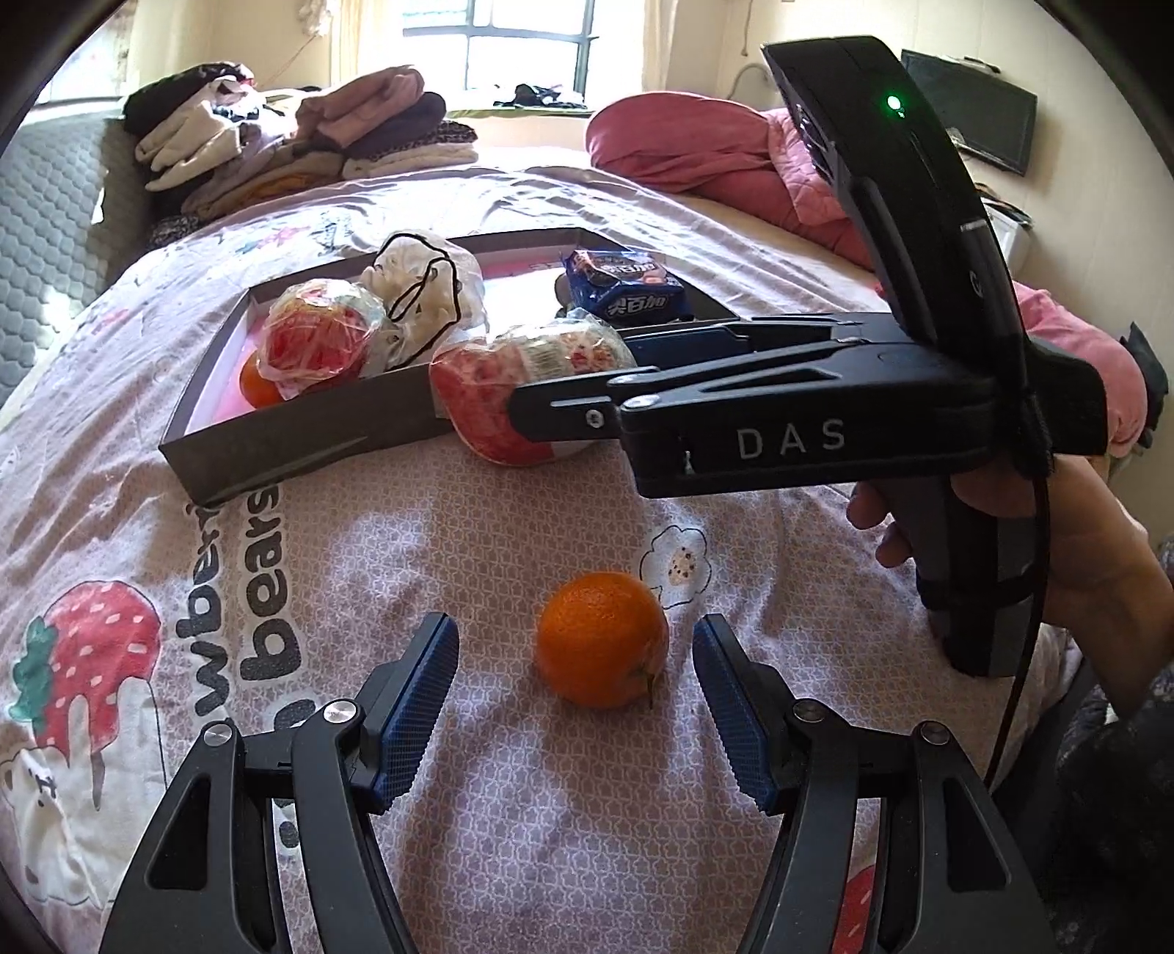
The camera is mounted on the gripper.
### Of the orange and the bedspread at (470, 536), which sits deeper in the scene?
the bedspread

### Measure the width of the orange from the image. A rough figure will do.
4 cm

